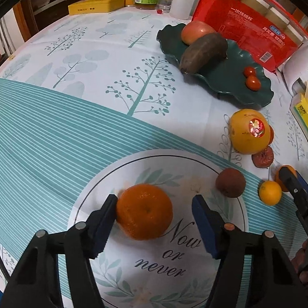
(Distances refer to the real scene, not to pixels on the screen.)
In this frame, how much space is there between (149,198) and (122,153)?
0.060 m

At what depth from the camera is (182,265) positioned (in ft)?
0.378

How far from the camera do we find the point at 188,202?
0.138 m

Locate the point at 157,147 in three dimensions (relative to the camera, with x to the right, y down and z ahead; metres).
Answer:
(0.003, -0.007, 0.151)

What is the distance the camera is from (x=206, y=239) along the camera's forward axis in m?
0.075

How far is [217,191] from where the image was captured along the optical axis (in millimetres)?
145

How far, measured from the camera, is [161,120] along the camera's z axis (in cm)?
16.2

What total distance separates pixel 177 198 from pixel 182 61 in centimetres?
15.8

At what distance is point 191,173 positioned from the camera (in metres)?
0.147

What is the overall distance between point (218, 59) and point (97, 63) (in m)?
0.214

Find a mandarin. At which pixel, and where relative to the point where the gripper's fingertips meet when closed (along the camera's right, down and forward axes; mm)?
[144, 211], offset (-6, 0, -32)

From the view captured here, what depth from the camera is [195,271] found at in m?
0.114

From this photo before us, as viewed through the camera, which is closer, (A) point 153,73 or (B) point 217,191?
(B) point 217,191

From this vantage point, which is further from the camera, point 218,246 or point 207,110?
point 207,110

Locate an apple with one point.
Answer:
[198, 30]

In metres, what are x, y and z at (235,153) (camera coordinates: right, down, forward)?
(0.102, -0.001, 0.163)

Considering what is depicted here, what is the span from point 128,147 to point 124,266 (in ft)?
0.399

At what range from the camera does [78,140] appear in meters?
0.141

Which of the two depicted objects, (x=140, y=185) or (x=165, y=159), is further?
(x=165, y=159)
